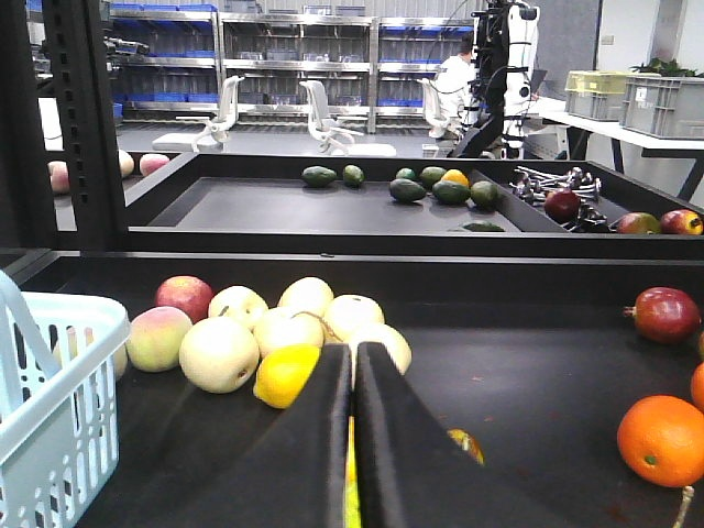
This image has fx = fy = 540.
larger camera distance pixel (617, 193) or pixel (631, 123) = pixel (631, 123)
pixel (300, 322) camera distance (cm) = 64
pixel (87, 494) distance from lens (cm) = 44
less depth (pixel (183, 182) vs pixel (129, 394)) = pixel (129, 394)
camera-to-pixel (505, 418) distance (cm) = 58
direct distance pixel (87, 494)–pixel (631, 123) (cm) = 246
